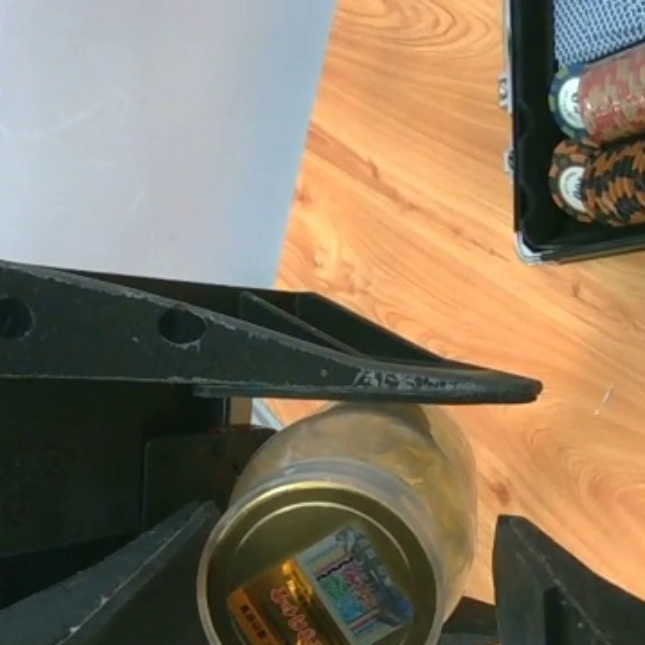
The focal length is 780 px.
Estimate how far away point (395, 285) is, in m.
0.590
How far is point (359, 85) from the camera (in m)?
0.609
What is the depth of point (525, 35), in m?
0.423
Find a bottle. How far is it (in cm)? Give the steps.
Pixel: (339, 550)
Edge pixels: (233, 493), (454, 604)
Size in the image = sqrt((454 - 233)**2 + (604 - 493)**2) = 247 px
True size ~ 4.0 cm
Depth = focal length * true size / size in the image = 780 * 4.0 / 247 = 12.6 cm
